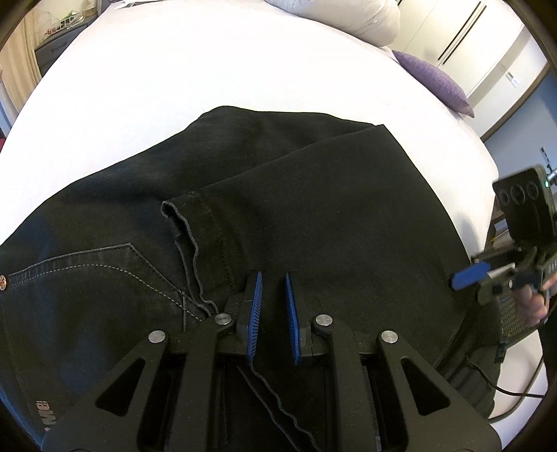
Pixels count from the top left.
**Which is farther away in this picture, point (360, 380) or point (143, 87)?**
Point (143, 87)

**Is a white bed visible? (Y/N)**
Y

